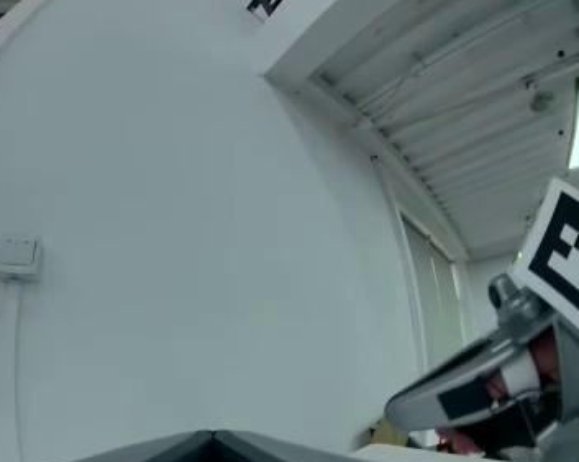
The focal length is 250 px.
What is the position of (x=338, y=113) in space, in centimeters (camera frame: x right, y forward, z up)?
(33.5, 167.8, 75.5)

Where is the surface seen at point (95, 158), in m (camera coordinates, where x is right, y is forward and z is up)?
(-0.445, 0.495, 0.212)

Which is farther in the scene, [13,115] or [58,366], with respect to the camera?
[13,115]

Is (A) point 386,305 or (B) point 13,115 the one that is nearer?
(B) point 13,115

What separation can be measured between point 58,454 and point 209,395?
1.138 feet

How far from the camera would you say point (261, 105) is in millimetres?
1143

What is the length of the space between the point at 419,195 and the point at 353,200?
1.589m

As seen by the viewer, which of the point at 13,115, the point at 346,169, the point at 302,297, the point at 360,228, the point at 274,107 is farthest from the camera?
the point at 346,169

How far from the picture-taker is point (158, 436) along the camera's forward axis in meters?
0.326

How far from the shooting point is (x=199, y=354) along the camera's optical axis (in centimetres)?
47.8

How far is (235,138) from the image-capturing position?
0.899 metres

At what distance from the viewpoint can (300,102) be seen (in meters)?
1.495

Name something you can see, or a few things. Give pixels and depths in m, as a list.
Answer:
- small switch plate (18,259): 0.273 m

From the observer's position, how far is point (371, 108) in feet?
6.272

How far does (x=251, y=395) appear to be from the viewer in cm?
52.7

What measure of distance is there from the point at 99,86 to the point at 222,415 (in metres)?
0.986

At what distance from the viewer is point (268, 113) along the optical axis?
3.772 ft

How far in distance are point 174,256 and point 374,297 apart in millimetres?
994
